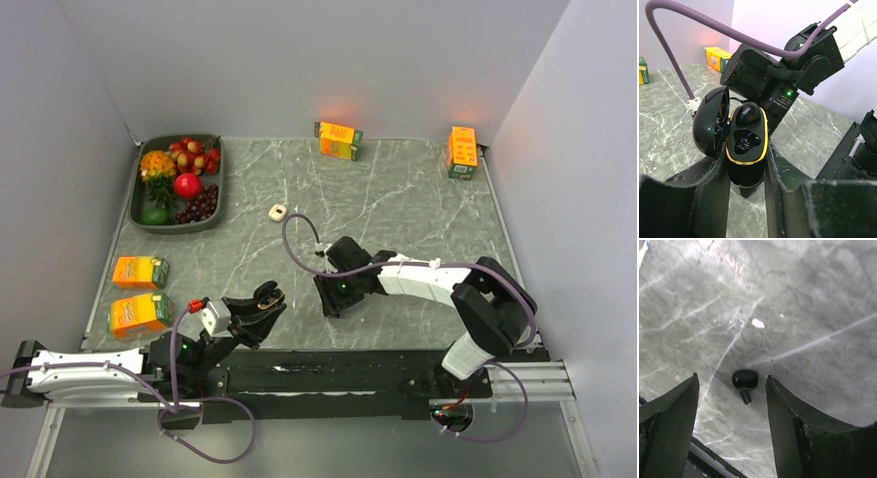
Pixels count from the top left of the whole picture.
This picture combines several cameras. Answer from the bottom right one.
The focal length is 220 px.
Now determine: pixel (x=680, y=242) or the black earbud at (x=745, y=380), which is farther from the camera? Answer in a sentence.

Between pixel (x=680, y=242) and the black earbud at (x=745, y=380), the greater distance from the camera belongs to the black earbud at (x=745, y=380).

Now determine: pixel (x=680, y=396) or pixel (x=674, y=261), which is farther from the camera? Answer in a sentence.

Between pixel (x=680, y=396) and pixel (x=674, y=261), the greater distance from the camera belongs to pixel (x=674, y=261).

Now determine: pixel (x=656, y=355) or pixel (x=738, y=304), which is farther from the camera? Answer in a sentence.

Between pixel (x=656, y=355) and pixel (x=738, y=304), the greater distance from the camera belongs to pixel (x=656, y=355).

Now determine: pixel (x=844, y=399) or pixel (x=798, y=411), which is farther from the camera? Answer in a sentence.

Between pixel (x=844, y=399) and pixel (x=798, y=411), the greater distance from the camera belongs to pixel (x=844, y=399).

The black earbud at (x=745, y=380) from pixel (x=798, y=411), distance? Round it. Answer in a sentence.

distance from the black earbud at (x=745, y=380) to pixel (x=798, y=411) is roughly 0.07 m

